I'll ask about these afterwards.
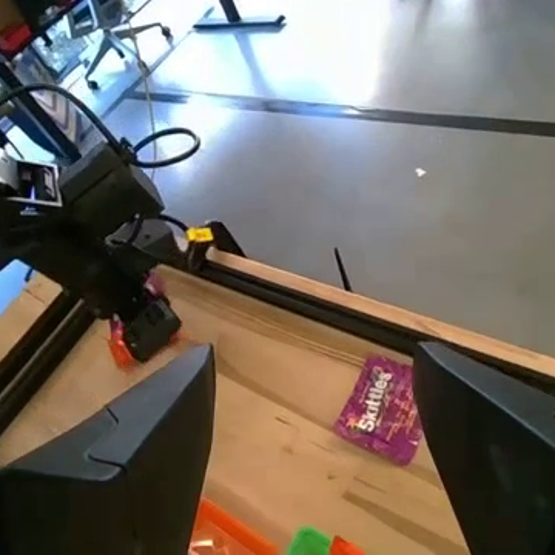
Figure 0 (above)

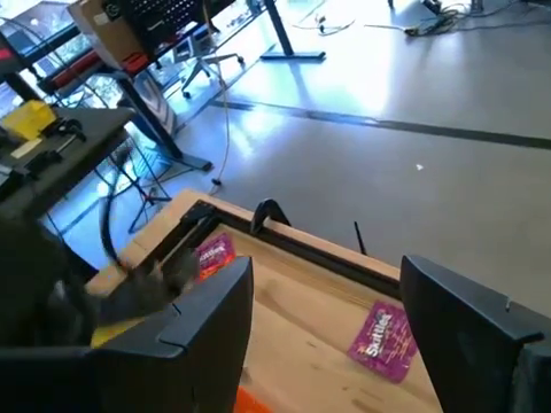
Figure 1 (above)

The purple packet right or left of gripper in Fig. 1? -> right
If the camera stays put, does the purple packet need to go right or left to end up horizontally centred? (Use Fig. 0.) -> left
